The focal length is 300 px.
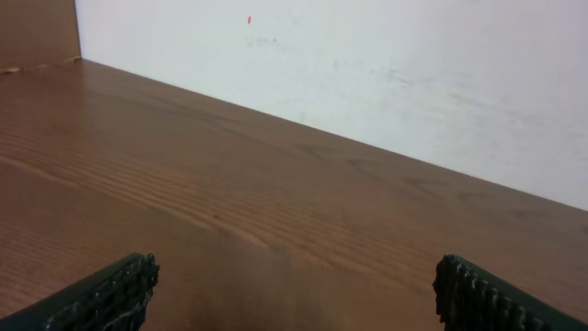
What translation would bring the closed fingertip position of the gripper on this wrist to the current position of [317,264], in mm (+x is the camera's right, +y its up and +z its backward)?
(23, -72, -225)

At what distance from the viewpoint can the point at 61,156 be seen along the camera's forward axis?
362 mm

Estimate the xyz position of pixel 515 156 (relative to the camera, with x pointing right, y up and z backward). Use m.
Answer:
(0.423, 0.018, -0.570)

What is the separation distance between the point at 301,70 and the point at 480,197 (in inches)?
15.99

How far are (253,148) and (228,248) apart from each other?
0.708 feet

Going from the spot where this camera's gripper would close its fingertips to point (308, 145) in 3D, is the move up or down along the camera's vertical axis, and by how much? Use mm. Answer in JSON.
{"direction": "up", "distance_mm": 71}

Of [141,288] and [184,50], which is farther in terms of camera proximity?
[184,50]

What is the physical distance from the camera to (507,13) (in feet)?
1.541

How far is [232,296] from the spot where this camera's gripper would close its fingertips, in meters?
0.198

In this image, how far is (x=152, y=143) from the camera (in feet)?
1.415

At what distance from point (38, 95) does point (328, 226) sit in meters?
0.497

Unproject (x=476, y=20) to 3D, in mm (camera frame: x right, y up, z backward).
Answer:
(292, 236, -481)

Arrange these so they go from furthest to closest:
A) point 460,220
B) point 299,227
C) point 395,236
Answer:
1. point 460,220
2. point 395,236
3. point 299,227

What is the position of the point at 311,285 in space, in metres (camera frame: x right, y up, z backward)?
(0.015, -0.118, -0.296)

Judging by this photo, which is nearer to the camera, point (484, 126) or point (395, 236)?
point (395, 236)

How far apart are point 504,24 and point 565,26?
0.088m

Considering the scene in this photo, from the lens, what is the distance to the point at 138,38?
0.594 metres

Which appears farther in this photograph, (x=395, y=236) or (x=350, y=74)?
(x=350, y=74)

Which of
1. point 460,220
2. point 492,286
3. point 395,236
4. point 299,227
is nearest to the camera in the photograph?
point 492,286

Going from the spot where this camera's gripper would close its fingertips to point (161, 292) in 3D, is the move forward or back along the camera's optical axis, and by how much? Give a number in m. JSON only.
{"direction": "forward", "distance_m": 0.157}

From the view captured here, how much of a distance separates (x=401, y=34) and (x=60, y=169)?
1.757ft

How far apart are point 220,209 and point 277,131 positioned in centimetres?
24.4

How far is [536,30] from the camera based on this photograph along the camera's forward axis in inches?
18.63

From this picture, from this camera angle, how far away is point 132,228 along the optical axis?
300mm

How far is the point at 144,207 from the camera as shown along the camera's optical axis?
32.8cm

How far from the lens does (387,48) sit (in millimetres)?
523

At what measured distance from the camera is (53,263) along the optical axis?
0.819 ft
